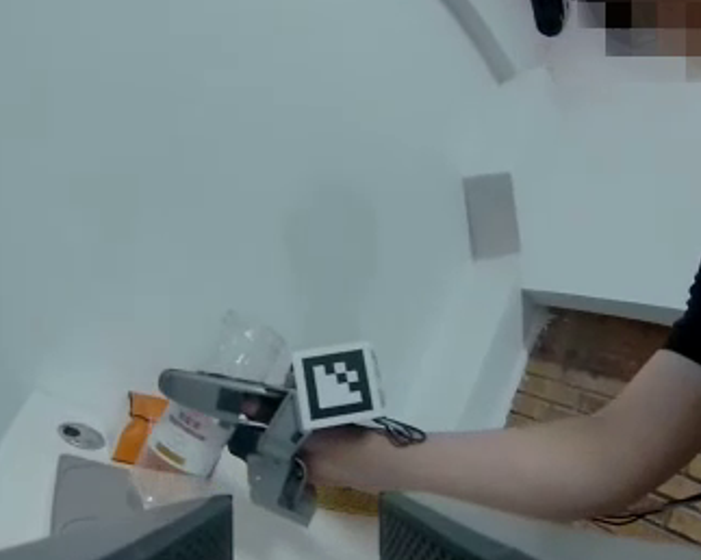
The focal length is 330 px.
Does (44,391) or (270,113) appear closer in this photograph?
(44,391)

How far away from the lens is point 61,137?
36.5 centimetres

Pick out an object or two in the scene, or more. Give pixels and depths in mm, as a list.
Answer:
- cup (233, 363): 280 mm

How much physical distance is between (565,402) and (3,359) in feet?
3.759

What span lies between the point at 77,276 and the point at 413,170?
70.4 cm

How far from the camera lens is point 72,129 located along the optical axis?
14.72 inches

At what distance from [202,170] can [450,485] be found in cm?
53.9

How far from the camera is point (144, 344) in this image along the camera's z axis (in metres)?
0.438

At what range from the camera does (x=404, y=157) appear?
0.754 metres

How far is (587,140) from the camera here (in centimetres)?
91.2

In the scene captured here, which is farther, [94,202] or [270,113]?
[270,113]

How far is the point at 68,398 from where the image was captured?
0.362m

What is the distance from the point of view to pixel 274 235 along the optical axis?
57.1 cm

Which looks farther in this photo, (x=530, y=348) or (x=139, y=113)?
(x=530, y=348)

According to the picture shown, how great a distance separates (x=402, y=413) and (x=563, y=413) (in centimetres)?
41.4

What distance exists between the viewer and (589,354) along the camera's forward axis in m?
0.750

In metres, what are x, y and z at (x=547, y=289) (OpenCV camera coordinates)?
(0.500, 0.010, 0.787)

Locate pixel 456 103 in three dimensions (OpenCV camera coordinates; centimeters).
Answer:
(29.5, -49.0, 87.2)
